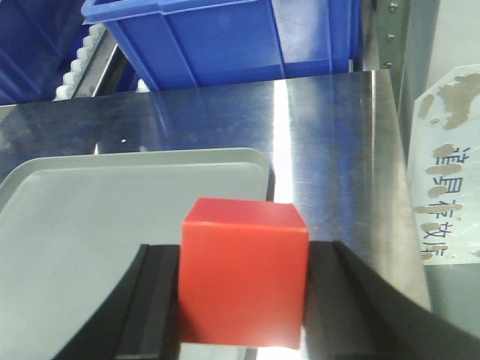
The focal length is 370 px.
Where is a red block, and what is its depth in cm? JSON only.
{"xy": [244, 262], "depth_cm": 9.8}
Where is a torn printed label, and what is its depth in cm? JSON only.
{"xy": [446, 166], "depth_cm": 84.4}
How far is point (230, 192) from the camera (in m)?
0.391
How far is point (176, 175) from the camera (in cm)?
42.8
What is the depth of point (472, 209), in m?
0.940
